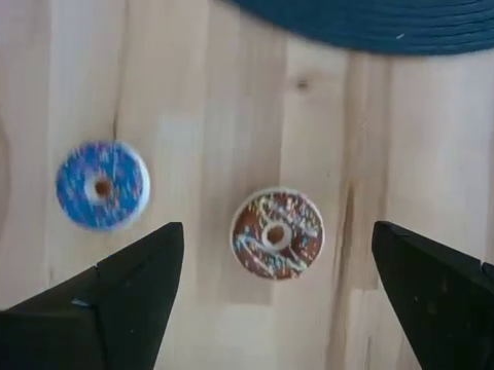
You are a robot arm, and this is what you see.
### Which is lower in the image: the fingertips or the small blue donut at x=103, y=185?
The fingertips are lower in the image.

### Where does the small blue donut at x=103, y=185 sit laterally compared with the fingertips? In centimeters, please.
From here, 8.9 cm to the left.

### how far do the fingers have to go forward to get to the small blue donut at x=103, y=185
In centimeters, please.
About 6.6 cm.

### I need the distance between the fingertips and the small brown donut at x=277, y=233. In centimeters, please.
The small brown donut at x=277, y=233 is 6.7 cm away.

